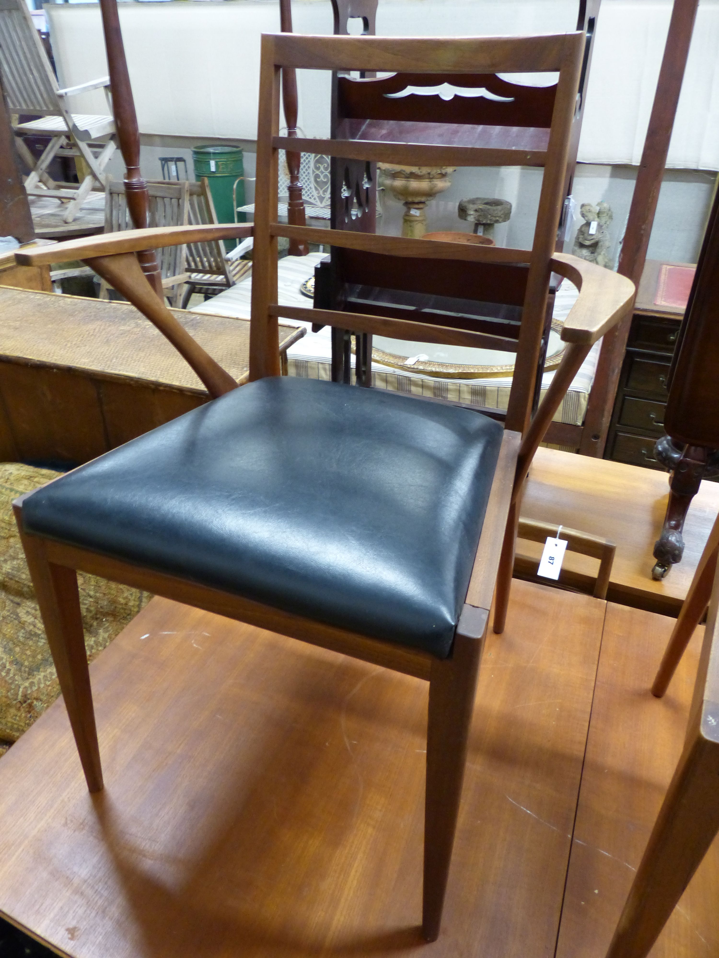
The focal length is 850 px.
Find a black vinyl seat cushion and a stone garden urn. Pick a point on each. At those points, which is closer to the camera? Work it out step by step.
Black vinyl seat cushion: pixel (298, 503), depth ~ 100.1 cm
Stone garden urn: pixel (414, 192), depth ~ 398.0 cm
Compare the depths: 100.1 < 398.0
Closer: black vinyl seat cushion
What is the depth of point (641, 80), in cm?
369.4
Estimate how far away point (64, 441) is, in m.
2.11
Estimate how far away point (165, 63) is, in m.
4.90
